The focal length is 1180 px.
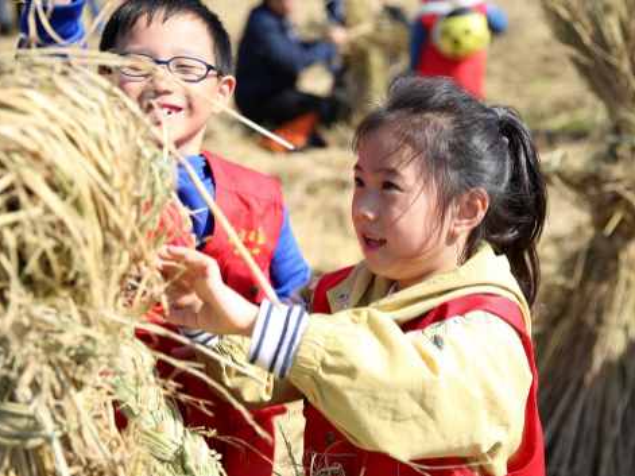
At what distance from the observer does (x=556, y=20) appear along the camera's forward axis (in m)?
3.75

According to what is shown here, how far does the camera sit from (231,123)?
25.3ft

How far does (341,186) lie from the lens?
6.34 m

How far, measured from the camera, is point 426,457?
1.69 metres

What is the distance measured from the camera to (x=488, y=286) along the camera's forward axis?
73.8 inches

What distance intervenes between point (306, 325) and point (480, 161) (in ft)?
1.66

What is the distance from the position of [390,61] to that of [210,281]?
624 cm

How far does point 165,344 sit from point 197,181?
0.62 metres

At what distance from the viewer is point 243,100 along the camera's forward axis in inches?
285

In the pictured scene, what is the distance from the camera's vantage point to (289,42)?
7046 mm

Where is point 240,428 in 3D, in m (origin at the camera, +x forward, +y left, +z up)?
(2.16, 0.14, -0.35)

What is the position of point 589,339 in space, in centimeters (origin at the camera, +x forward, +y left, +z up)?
(394, -91, -34)

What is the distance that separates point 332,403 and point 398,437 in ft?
0.35

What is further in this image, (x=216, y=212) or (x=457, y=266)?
(x=457, y=266)

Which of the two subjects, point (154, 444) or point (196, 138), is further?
point (196, 138)

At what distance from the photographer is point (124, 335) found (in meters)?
1.52

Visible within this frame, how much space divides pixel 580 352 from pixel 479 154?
7.09 feet

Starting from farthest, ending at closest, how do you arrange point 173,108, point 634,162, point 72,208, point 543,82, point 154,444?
point 543,82, point 634,162, point 173,108, point 154,444, point 72,208

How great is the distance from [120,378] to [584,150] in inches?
100

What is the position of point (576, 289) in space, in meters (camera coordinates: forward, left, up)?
(3.98, -0.88, -0.17)

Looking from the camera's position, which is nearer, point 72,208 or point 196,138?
point 72,208

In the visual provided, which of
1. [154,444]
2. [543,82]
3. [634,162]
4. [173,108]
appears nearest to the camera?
[154,444]

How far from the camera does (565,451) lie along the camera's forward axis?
390 cm
